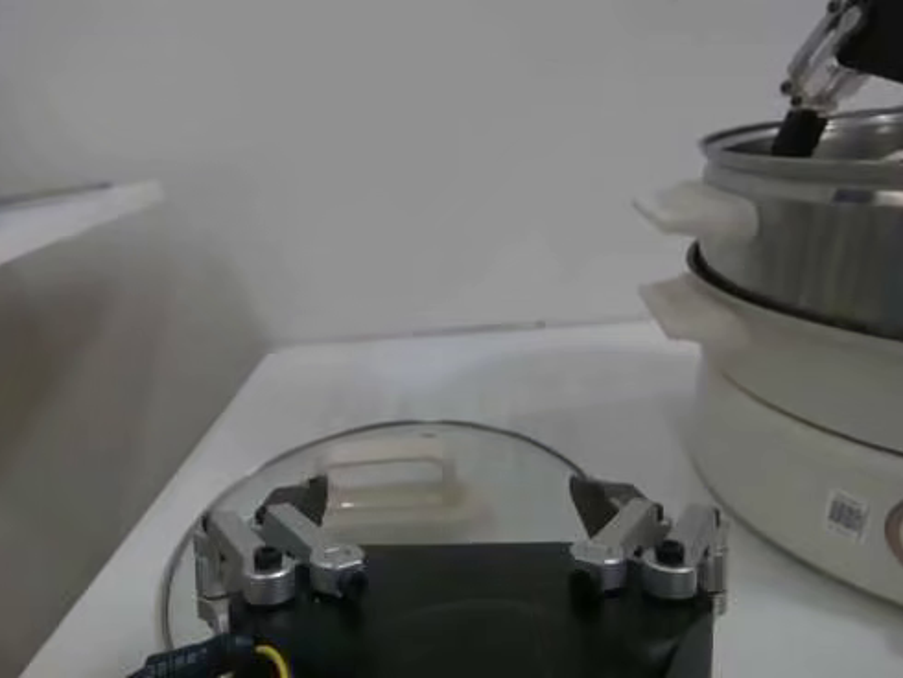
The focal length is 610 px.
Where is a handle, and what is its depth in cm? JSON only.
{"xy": [693, 210], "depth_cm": 31.2}
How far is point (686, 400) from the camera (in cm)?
51.0
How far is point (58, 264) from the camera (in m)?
0.713
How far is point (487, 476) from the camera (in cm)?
43.6
